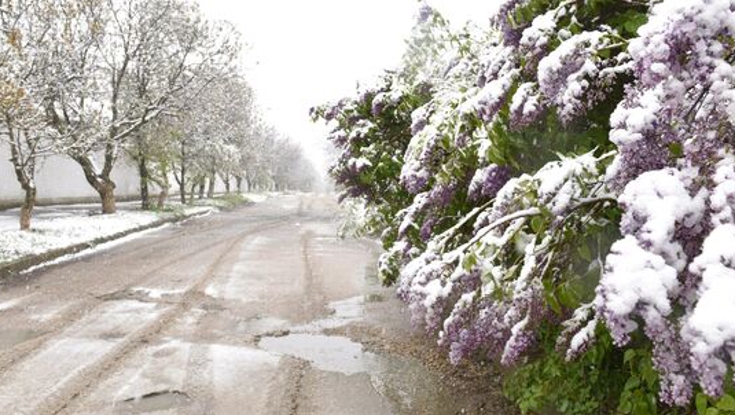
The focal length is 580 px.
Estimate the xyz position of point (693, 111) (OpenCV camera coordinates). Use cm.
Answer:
(142, -42, 250)

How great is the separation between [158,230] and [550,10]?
19.3 m

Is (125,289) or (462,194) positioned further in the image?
(125,289)

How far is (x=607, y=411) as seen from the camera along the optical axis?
4.06 metres

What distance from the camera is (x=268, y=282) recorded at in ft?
35.2

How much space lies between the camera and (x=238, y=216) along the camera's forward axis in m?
29.5

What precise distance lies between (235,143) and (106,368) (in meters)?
37.0

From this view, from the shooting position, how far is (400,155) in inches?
301

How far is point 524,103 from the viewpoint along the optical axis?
12.2ft

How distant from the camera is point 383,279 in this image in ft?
22.6

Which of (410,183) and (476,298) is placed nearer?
(476,298)

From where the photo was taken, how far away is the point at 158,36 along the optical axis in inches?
961

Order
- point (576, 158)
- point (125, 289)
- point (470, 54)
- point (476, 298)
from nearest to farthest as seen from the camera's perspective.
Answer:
point (576, 158), point (476, 298), point (470, 54), point (125, 289)

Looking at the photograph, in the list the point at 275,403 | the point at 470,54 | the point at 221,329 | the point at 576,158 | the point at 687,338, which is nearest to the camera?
the point at 687,338

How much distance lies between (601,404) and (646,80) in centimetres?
270

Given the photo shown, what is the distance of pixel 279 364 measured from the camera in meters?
6.11

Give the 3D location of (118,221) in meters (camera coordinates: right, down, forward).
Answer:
(-8.46, 0.49, 20.07)

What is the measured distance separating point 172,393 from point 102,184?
19875 mm

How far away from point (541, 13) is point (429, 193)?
6.51 ft

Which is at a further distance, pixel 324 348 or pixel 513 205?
pixel 324 348

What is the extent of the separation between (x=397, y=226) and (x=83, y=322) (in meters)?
4.23

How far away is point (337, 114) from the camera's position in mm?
8202

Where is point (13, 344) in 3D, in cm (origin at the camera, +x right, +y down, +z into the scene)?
(-395, 153, 660)
